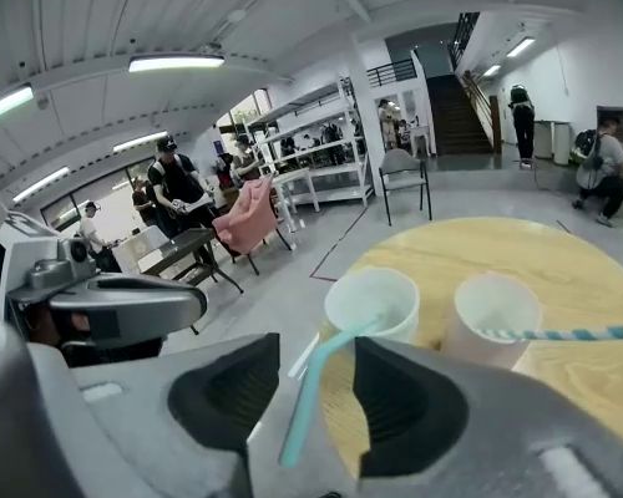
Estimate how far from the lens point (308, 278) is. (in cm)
166.1 cm
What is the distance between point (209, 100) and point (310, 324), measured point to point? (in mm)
5085 mm
